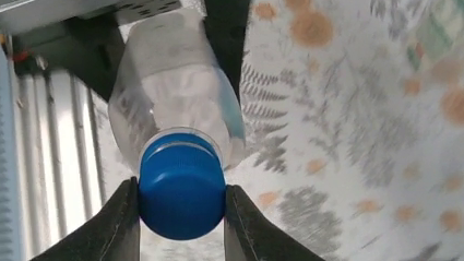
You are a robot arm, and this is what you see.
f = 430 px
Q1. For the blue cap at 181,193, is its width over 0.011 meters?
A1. yes

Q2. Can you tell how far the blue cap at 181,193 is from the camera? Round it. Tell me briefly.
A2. Close to 0.14 meters.

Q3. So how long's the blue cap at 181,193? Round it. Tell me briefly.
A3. Maybe 0.04 meters.

